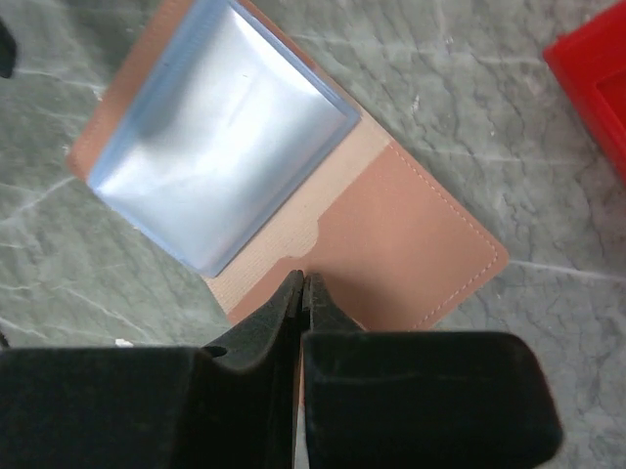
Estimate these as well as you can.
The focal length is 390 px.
Question: Between the surface at [590, 347] and the surface at [367, 205], what's the distance? Roughly is fine. Reply in plain English.
Answer: The surface at [590, 347] and the surface at [367, 205] sit about 11 cm from each other.

Question: The surface at [178, 338] vs the surface at [367, 205]: is the first one farther from the camera? True or false?
Answer: True.

Question: The surface at [103, 291] is how far from the camera? Roughly is fine. Reply in plain English.
Answer: From the viewpoint of this photo, the surface at [103, 291] is 20 cm away.

Question: I'd like the distance from the camera to the surface at [51, 198]. Roughly is fine. Reply in plain English.
Answer: Relative to the camera, the surface at [51, 198] sits at a depth of 18 cm.

Question: Depth to the surface at [590, 347], please. Roughly is fine. Reply in plain English.
Answer: The surface at [590, 347] has a depth from the camera of 16 cm.

Question: hey which is further back, the surface at [551, 160] or the surface at [599, 416]
Reply in plain English.
Answer: Between the surface at [551, 160] and the surface at [599, 416], the one lying at greater depth is the surface at [599, 416].

